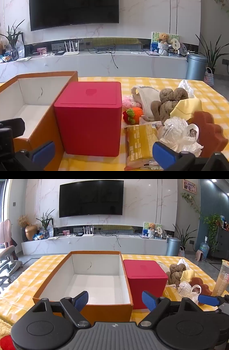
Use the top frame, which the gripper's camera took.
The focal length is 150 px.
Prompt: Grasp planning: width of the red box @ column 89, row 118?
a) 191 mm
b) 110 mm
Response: b

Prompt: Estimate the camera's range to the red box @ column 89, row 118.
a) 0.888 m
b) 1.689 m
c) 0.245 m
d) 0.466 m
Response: c

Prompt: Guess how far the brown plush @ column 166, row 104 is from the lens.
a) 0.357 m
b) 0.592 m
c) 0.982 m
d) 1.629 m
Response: a

